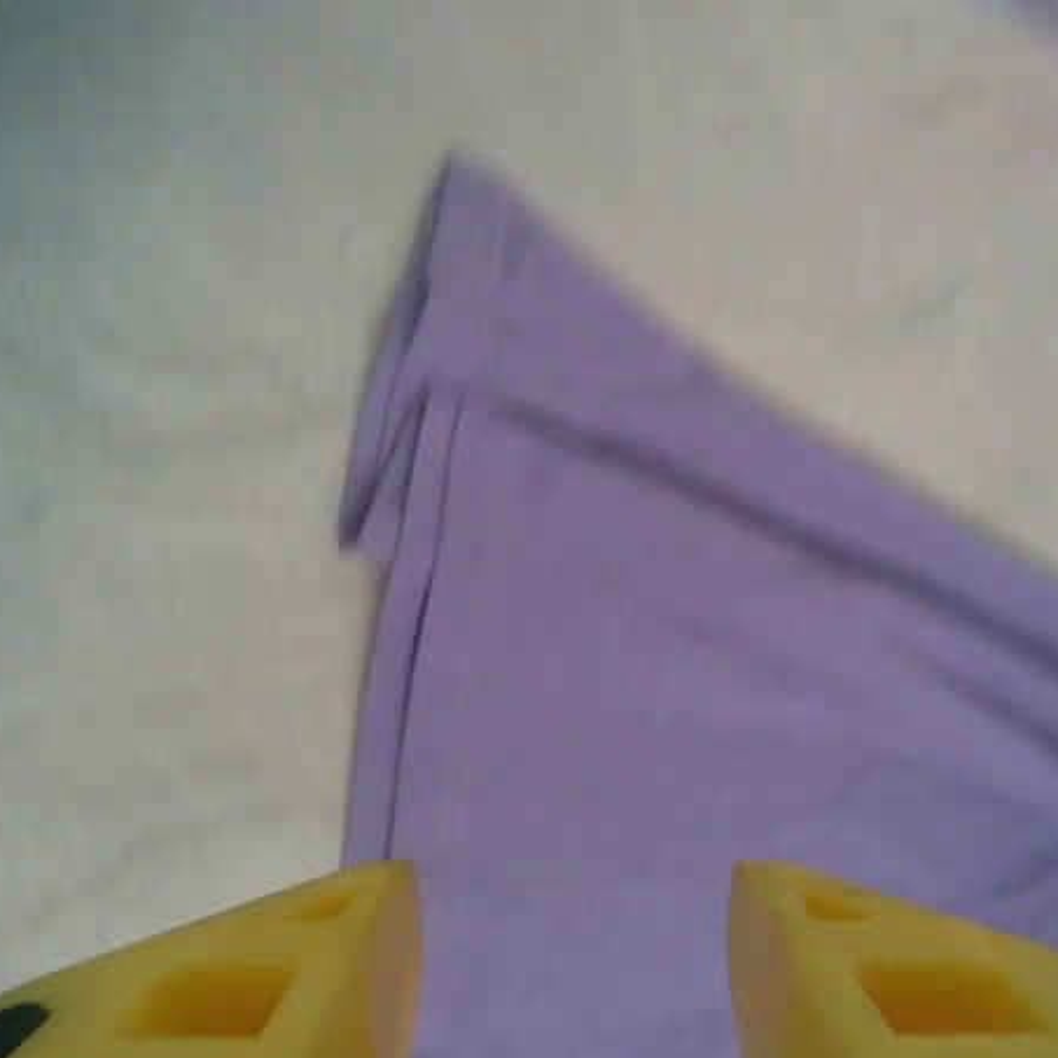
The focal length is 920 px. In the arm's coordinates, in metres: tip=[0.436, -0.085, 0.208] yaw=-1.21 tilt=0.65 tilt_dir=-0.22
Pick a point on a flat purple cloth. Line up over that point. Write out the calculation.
Flat purple cloth: pixel (769, 678)
Spot straight below the gripper: (327, 733)
Gap right in the image: about 0.149 m
Gap up in the image: about 0.011 m
Image right, in the arm's axes = (cos(yaw), sin(yaw)) = (cos(-1.21), sin(-1.21)) = (0.353, -0.936)
Image up, in the arm's axes = (-sin(yaw), cos(yaw)) = (0.936, 0.353)
Move = gap right * image right + gap up * image up = 0.149 * (0.353, -0.936) + 0.011 * (0.936, 0.353) = (0.063, -0.136) m
Goal = tip + move = (0.436, -0.085) + (0.063, -0.136) = (0.499, -0.221) m
Distance to move = sqrt(0.063^2 + (-0.136)^2) = 0.150 m
Lined up before moving (within 0.02 m)? 0.150 >= 0.02, so no
